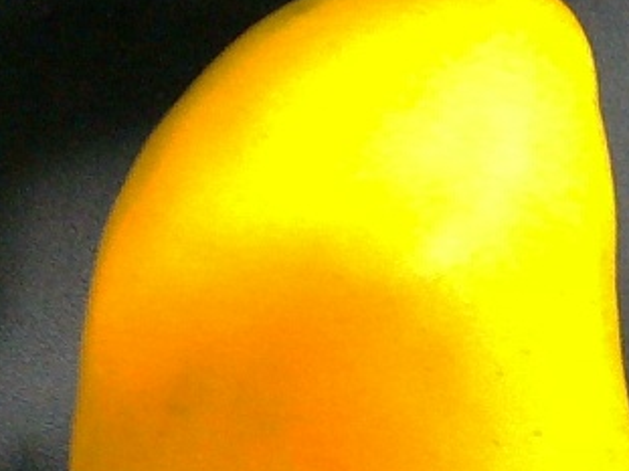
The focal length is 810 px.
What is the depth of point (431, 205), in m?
0.07
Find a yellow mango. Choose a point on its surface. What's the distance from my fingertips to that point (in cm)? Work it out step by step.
Where the fingertips would meet: at (268, 459), depth ≈ 10.0 cm
Yellow mango: at (367, 391), depth ≈ 7.0 cm
Ahead = object depth - fingertip depth = 7.0 - 10.0 = -3.0 cm
Right of the fingertips ≈ 0.6 cm
Down from the fingertips ≈ -1.3 cm
Straight-line distance = sqrt(ahead^2 + right^2 + down^2) = sqrt((-3.0)^2 + 0.6^2 + (-1.3)^2) = 3.3 cm
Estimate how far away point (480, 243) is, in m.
0.07
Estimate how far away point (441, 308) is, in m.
0.07
